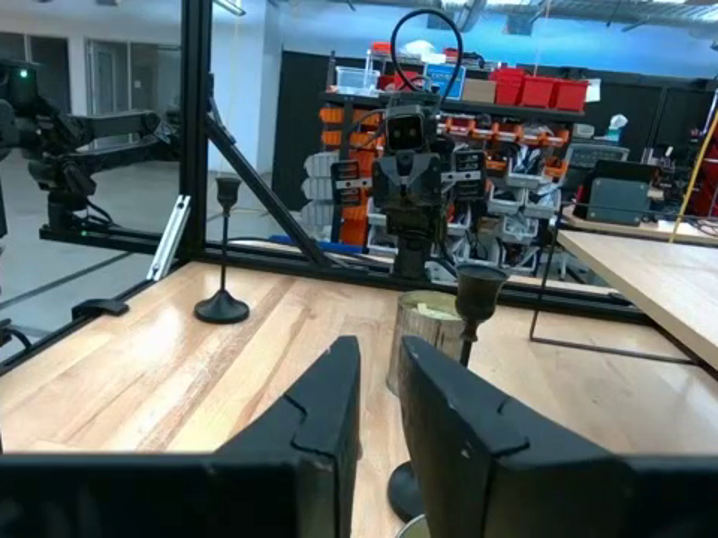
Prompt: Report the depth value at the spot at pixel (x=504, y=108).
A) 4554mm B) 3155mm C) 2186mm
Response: C

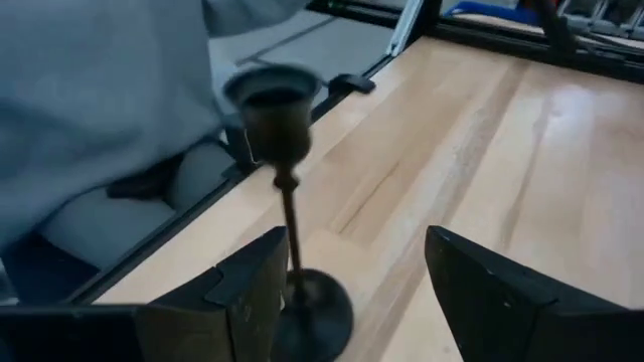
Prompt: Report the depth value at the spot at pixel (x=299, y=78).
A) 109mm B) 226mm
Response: A

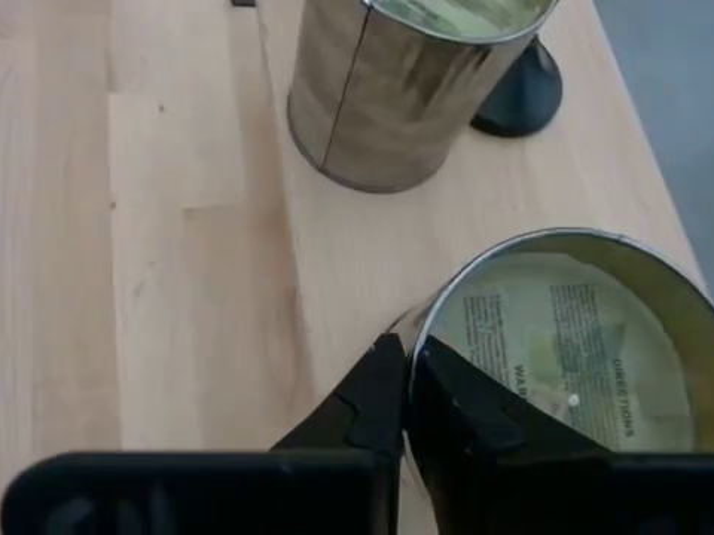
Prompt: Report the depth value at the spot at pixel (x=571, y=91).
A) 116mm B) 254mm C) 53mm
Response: B

